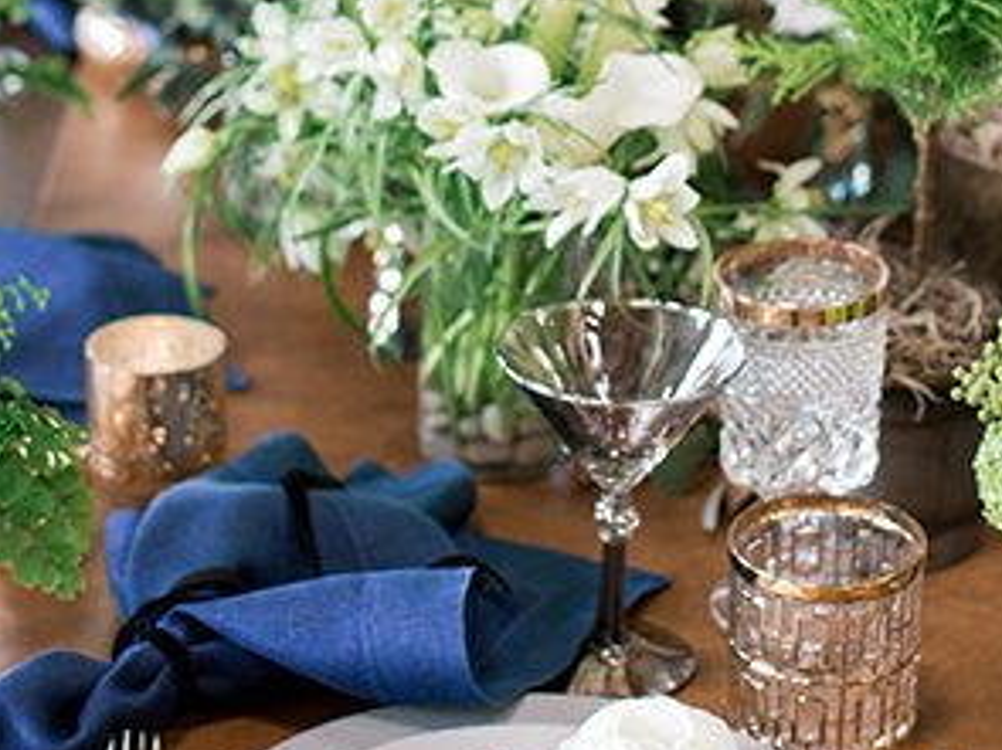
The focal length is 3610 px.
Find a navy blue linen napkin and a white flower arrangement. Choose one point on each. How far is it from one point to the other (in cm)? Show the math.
Navy blue linen napkin: at (283, 615), depth ≈ 158.2 cm
White flower arrangement: at (473, 113), depth ≈ 169.5 cm
Gap in the image plane ≈ 23.1 cm
Depth gap = 169.5 − 158.2 = 11.3 cm
Distance = √(gap in the image plane² + depth gap²) = √(23.1² + 11.3²) = 25.7 cm
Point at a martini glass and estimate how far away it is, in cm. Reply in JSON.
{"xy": [623, 442], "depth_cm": 155.0}
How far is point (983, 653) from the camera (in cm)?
165.8
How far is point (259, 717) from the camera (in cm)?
159.4
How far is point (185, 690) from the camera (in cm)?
157.9
